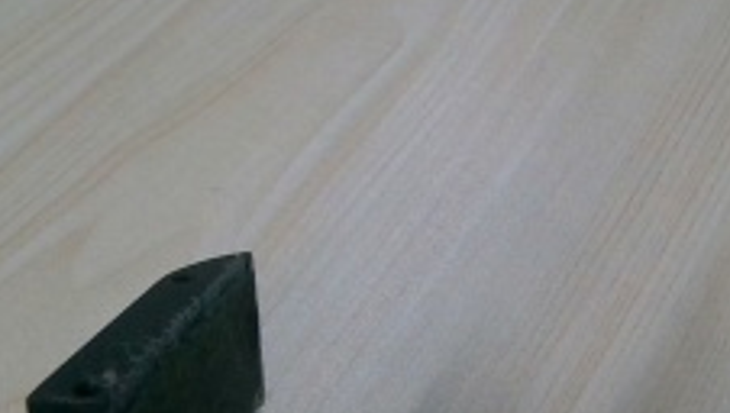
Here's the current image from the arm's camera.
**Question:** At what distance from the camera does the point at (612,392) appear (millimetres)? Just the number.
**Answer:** 128

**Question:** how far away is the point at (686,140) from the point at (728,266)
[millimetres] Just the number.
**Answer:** 34

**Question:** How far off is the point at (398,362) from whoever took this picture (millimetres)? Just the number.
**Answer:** 138

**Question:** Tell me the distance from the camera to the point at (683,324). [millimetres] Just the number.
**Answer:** 132

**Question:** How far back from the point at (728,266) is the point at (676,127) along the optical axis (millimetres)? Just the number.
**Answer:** 21

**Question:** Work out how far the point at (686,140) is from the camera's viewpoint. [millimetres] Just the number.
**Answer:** 156

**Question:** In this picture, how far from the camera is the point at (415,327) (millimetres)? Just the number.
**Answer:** 142

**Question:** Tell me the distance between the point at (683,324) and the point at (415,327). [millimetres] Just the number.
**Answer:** 54

